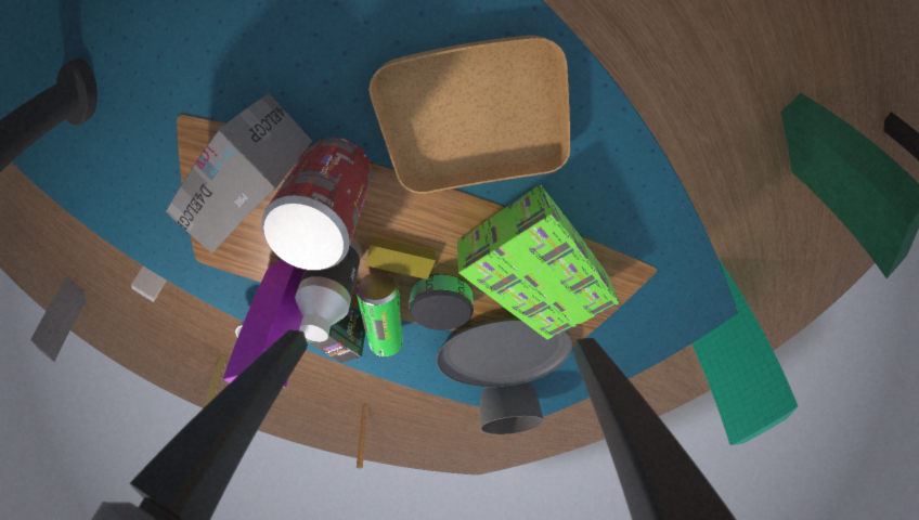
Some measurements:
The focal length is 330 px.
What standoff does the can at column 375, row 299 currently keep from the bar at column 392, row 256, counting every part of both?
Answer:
14 millimeters.
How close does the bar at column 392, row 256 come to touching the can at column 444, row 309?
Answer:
6 millimeters.
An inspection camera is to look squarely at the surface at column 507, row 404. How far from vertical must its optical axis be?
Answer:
87°.
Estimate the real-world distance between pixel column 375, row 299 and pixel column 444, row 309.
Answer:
91 millimeters.
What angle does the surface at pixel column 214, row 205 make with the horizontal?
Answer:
0°.
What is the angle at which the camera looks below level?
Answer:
46°.
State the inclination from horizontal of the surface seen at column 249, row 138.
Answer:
90°.
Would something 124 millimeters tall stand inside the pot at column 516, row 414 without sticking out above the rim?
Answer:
No.
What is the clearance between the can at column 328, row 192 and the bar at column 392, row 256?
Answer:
56 millimeters.
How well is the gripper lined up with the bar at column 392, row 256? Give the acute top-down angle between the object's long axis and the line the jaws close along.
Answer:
20°.
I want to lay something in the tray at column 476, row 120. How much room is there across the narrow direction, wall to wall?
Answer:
123 millimeters.
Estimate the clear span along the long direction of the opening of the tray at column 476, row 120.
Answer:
158 millimeters.
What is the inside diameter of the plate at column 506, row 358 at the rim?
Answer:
235 millimeters.
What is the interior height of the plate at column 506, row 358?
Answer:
16 millimeters.
